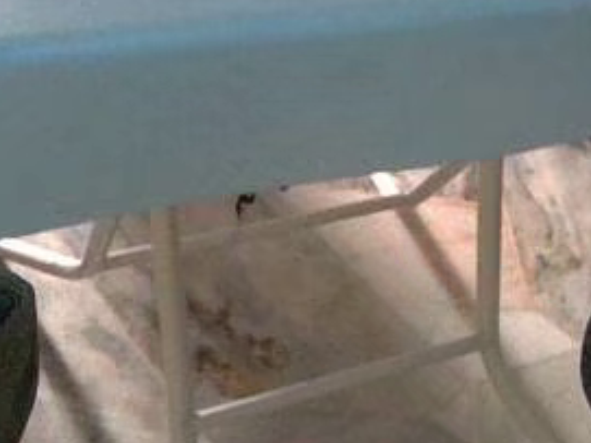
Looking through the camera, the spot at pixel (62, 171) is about 6.0in away.
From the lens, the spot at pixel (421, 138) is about 7.2in away.
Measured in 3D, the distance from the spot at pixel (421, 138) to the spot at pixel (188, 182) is 2.0in.
